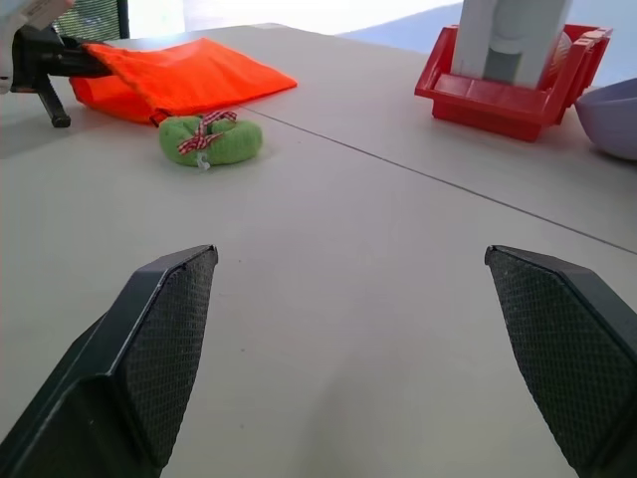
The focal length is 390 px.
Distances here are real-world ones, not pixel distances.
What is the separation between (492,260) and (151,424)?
0.280ft

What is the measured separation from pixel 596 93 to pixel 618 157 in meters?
0.080

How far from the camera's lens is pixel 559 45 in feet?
1.169

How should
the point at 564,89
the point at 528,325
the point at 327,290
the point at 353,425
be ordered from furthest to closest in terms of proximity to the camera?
the point at 564,89 → the point at 327,290 → the point at 353,425 → the point at 528,325

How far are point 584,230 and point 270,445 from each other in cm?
21.5

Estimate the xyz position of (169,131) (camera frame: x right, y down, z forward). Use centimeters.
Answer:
(-10.7, -7.8, 29.1)

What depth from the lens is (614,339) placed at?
0.060 metres

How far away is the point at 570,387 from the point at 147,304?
7.5 centimetres

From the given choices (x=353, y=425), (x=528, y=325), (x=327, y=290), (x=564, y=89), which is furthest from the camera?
(x=564, y=89)

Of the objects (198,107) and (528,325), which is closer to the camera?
(528,325)

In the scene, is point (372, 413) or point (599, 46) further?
point (599, 46)

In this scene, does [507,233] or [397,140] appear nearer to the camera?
[507,233]

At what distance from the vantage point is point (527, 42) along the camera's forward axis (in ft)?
1.105

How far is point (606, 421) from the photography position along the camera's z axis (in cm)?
6.1

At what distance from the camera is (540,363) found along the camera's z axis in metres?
0.077

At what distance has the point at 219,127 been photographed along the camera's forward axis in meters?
0.290

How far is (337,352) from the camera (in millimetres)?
153

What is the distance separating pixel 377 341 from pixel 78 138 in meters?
0.298

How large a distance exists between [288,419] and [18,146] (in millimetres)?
310

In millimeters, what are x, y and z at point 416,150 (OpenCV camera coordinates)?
(83, -71, 320)

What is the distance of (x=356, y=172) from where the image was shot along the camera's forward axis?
0.285 m

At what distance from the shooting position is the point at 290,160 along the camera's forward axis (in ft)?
0.977

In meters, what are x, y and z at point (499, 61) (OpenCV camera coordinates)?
(0.166, -0.158, 0.351)
